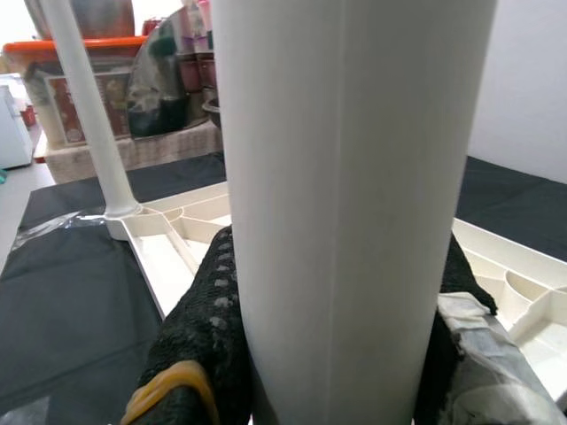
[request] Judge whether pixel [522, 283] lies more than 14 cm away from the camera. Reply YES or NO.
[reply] YES
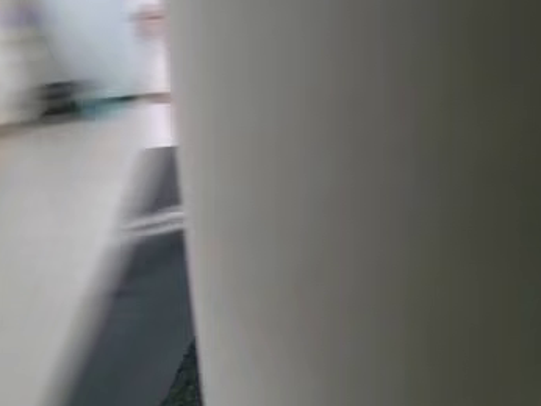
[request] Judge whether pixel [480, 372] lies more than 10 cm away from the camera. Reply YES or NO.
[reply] NO
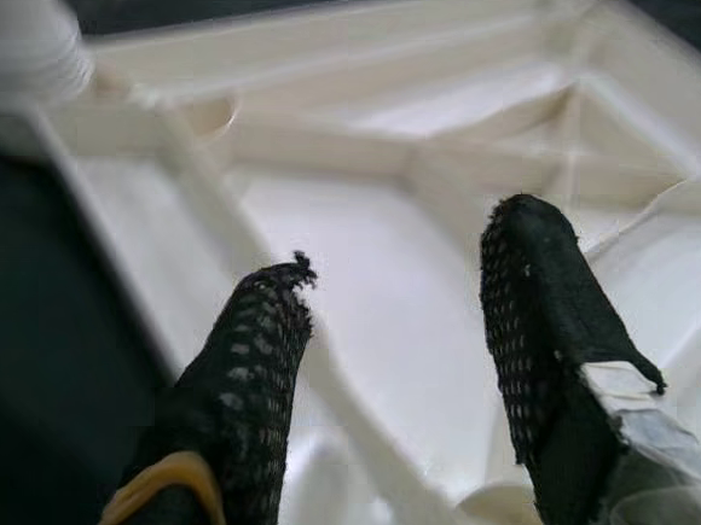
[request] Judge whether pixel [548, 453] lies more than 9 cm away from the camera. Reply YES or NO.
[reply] NO
